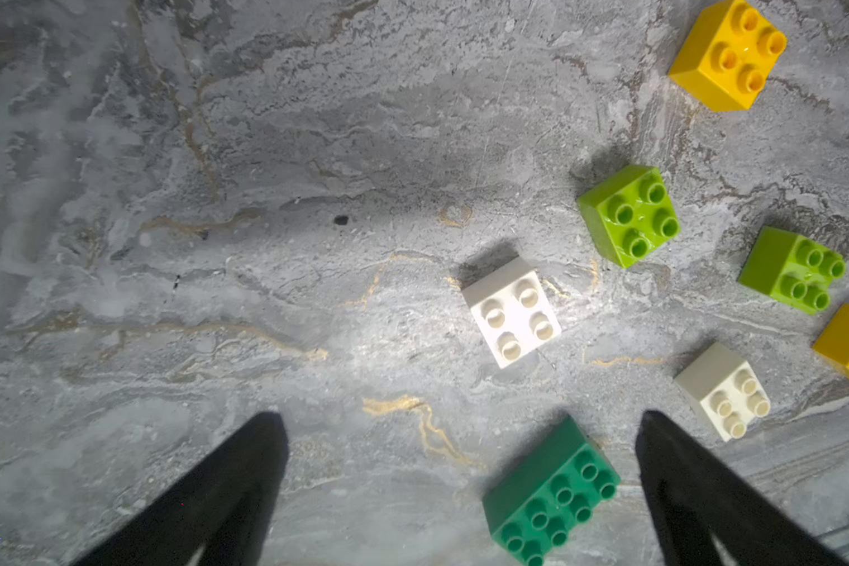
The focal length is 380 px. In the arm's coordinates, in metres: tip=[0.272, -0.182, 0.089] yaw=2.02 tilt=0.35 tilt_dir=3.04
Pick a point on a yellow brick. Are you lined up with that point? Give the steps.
Yellow brick: at (732, 48)
Spot straight below the gripper: (430, 311)
Gap right in the picture: about 0.124 m
Gap up in the picture: about 0.107 m
Picture right, in the arm's axes = (cos(yaw), sin(yaw)) = (cos(2.02), sin(2.02)) = (-0.434, 0.901)
Picture up, in the arm's axes = (-sin(yaw), cos(yaw)) = (-0.901, -0.434)
Move = gap right * picture right + gap up * picture up = 0.124 * (-0.434, 0.901) + 0.107 * (-0.901, -0.434) = (-0.150, 0.065) m
New position = tip + move = (0.272, -0.182) + (-0.150, 0.065) = (0.122, -0.117) m
Distance to move = sqrt((-0.150)^2 + 0.065^2) = 0.163 m
Lined up (within 0.02 m)? 0.163 >= 0.02, so no
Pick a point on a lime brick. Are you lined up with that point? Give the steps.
Lime brick: at (628, 210)
Spot straight below the gripper: (430, 311)
Gap right in the picture: about 0.083 m
Gap up in the picture: about 0.045 m
Picture right, in the arm's axes = (cos(yaw), sin(yaw)) = (cos(2.02), sin(2.02)) = (-0.434, 0.901)
Picture up, in the arm's axes = (-sin(yaw), cos(yaw)) = (-0.901, -0.434)
Move = gap right * picture right + gap up * picture up = 0.083 * (-0.434, 0.901) + 0.045 * (-0.901, -0.434) = (-0.077, 0.055) m
New position = tip + move = (0.272, -0.182) + (-0.077, 0.055) = (0.195, -0.127) m
Distance to move = sqrt((-0.077)^2 + 0.055^2) = 0.095 m
Lined up (within 0.02 m)? 0.095 >= 0.02, so no
